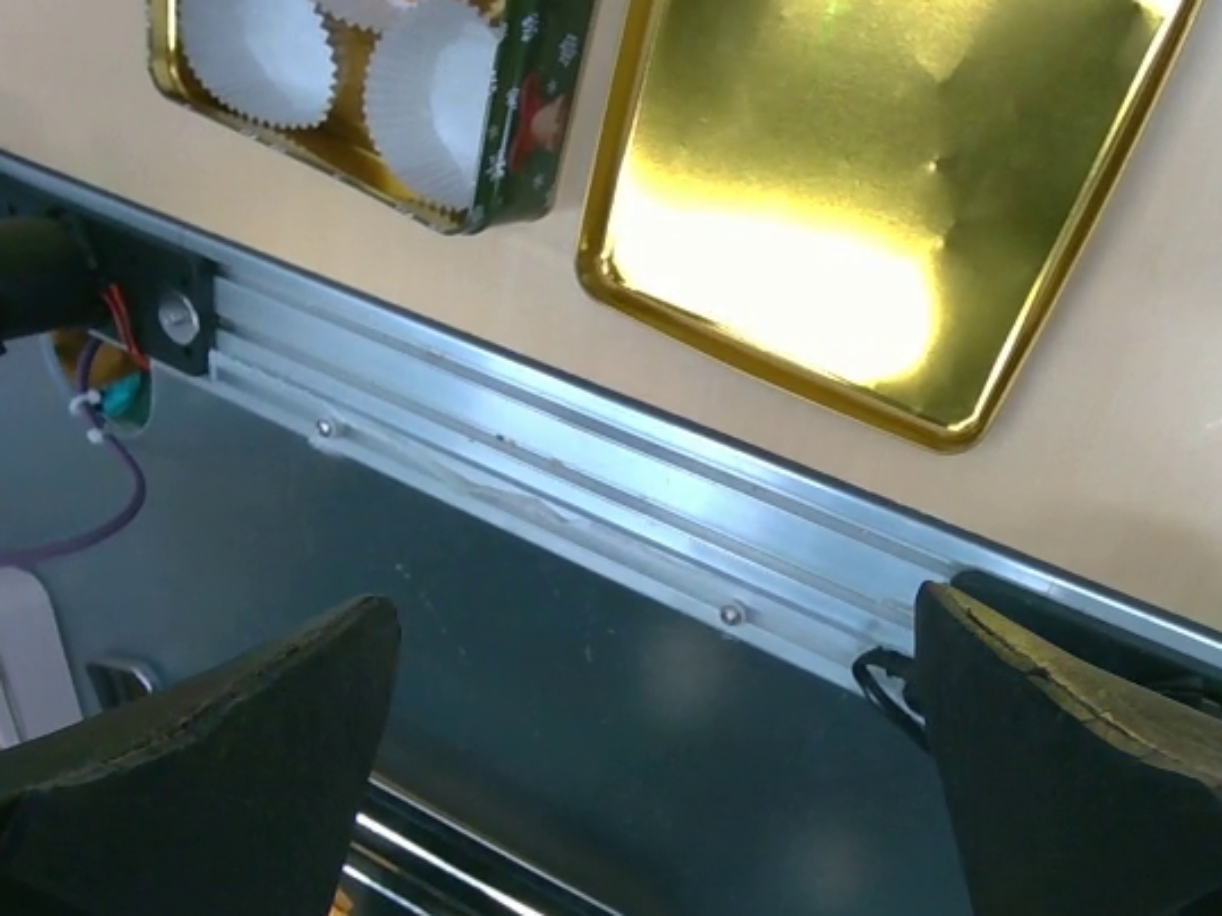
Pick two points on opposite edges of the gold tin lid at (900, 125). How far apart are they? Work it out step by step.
Physical size ≈ 17.9 cm
Edge pixels: (630, 13), (1101, 209)
Apparent size = √((1101 − 630)² + (209 − 13)²) = 510 px
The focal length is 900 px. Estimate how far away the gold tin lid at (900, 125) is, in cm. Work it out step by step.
Depth = focal length × physical size / apparent size = 900 × 17.9 / 510 = 31.6 cm
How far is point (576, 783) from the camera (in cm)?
49.3
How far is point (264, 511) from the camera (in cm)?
52.7
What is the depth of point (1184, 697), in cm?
31.1
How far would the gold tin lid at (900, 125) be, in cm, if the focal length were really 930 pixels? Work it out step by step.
Depth = focal length × physical size / apparent size = 930 × 17.9 / 510 = 32.6 cm
